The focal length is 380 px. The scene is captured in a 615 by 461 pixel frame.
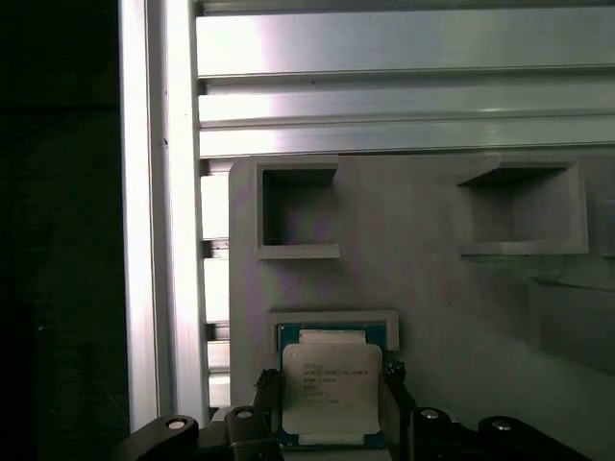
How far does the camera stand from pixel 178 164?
0.608 feet

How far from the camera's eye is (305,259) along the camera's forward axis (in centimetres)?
17.9

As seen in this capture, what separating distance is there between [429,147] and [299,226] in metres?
0.07

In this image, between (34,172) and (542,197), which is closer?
(542,197)

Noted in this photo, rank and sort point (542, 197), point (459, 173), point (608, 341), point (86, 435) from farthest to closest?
point (86, 435), point (459, 173), point (542, 197), point (608, 341)

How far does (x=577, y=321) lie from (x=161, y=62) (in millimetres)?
220

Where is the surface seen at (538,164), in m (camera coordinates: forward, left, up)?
(0.144, -0.089, 0.027)

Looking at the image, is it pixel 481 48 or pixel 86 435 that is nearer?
pixel 481 48

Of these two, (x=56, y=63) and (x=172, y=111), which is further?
(x=56, y=63)

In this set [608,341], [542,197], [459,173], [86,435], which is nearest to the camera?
[608,341]

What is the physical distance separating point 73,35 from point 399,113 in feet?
3.86

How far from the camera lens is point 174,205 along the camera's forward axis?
7.29 inches

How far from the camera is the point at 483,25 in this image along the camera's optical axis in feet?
0.62

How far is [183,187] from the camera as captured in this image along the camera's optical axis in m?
0.18

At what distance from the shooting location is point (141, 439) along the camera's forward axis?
0.10 meters

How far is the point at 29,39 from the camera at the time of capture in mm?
1020

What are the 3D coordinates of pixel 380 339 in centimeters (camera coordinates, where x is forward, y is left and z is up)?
(16.3, -3.2, -4.5)

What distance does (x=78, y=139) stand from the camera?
101.2 centimetres

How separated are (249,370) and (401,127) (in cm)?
13.7

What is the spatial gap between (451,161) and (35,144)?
1171 millimetres

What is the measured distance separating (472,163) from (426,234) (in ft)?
0.14

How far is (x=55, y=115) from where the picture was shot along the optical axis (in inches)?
39.92

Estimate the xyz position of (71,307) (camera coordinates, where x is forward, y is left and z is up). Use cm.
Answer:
(99.5, 61.9, -19.1)
